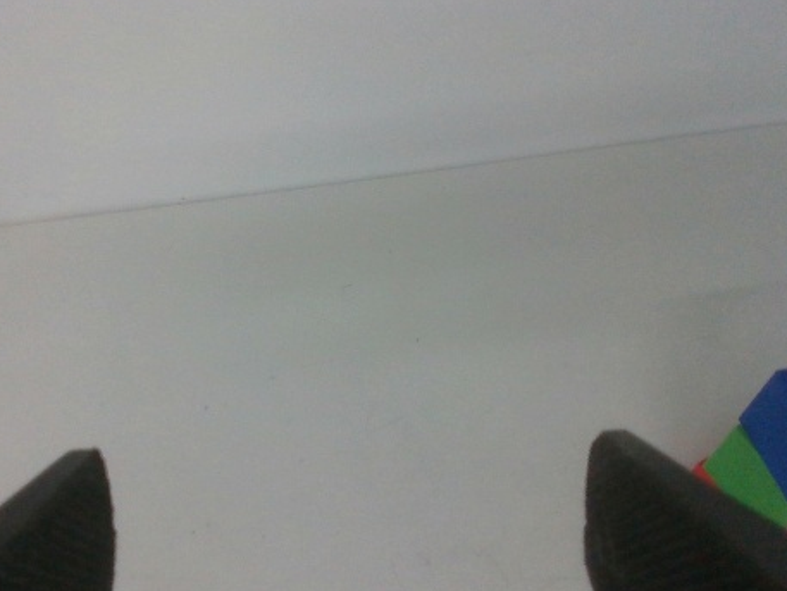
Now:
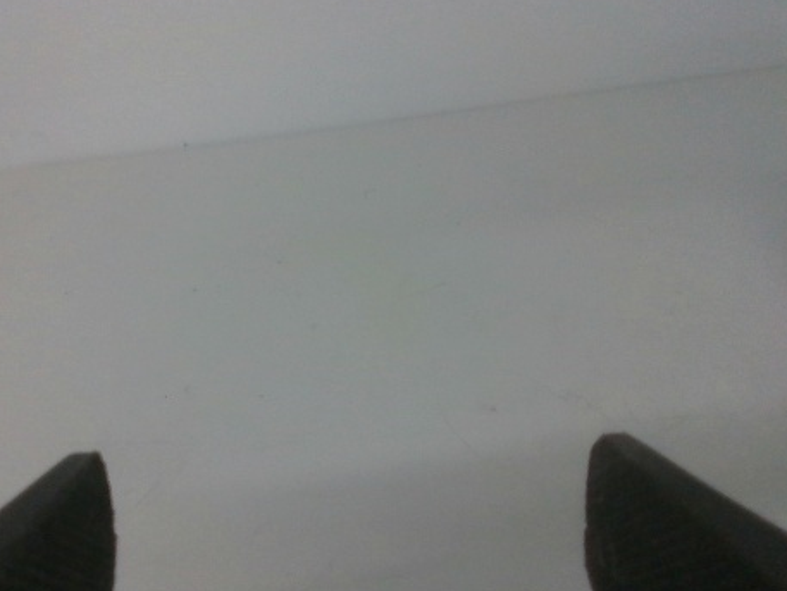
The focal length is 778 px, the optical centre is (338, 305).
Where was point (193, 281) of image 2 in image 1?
[212, 400]
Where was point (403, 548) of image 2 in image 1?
out of view
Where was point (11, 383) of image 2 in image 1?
hidden
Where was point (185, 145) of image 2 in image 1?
[187, 201]
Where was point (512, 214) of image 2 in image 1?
[473, 333]
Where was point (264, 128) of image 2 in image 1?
[259, 188]
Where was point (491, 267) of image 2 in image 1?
[452, 403]
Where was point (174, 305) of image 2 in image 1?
[200, 431]
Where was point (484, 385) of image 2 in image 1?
[439, 544]
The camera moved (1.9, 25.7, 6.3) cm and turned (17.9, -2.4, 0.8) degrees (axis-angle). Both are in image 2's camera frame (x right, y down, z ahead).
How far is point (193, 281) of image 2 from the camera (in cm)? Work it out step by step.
In image 1: (212, 400)
Lens distortion: small
Corrected for the turn = (212, 400) rotated by (-17.9, 2.4, -0.8) degrees = (239, 666)
Disparity in y = 666 - 281 = 385 px
Pixels from centre = 666 - 305 = 361 px
Depth = (focal length * move down - pixels from centre * move ahead) / disparity = (778 * 25.7 - 361 * 6.3) / 385 = (19994.6 - 2274.3) / 385 = 17720.3 / 385 = 46.0 cm
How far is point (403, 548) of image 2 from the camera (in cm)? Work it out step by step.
In image 1: out of view, so can't triangulate
Depth ~ 28.6 cm
